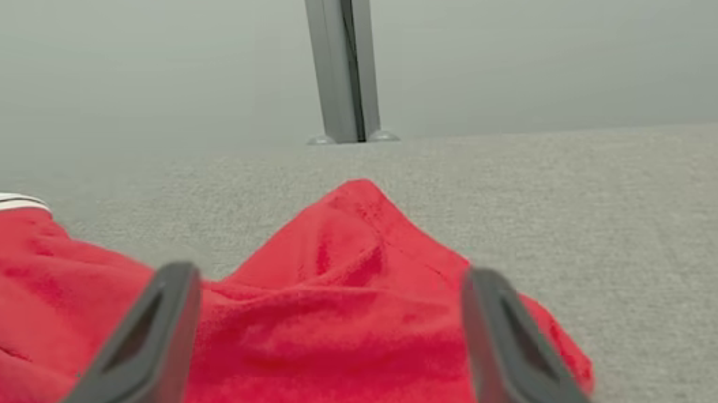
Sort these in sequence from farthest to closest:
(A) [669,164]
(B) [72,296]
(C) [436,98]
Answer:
(C) [436,98] → (A) [669,164] → (B) [72,296]

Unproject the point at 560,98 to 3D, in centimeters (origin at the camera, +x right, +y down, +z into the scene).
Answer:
(20.7, -10.6, 70.0)

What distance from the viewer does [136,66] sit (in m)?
0.736

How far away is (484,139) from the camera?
1.426 ft

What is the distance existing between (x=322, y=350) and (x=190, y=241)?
0.448ft

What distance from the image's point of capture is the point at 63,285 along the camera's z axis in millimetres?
268

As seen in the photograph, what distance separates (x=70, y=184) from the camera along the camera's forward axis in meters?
0.432

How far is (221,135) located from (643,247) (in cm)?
55.5

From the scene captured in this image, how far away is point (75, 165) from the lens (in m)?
0.462

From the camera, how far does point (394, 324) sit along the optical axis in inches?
9.07

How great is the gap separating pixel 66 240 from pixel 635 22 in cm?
55.9

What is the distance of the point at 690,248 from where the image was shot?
293 millimetres

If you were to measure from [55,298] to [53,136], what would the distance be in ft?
1.940

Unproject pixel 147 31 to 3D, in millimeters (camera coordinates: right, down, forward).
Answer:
(-225, -180, 714)

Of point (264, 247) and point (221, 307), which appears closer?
point (221, 307)

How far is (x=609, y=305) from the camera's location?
0.263m

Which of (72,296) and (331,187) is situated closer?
(72,296)

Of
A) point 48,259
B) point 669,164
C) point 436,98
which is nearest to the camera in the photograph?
point 48,259

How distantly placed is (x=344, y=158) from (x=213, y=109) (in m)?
0.365

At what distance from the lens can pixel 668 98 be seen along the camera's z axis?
68.5 centimetres

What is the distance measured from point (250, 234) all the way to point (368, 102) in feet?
1.368

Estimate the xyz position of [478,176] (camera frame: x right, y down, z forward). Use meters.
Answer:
(0.067, -0.014, 0.377)

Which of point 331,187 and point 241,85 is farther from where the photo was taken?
point 241,85
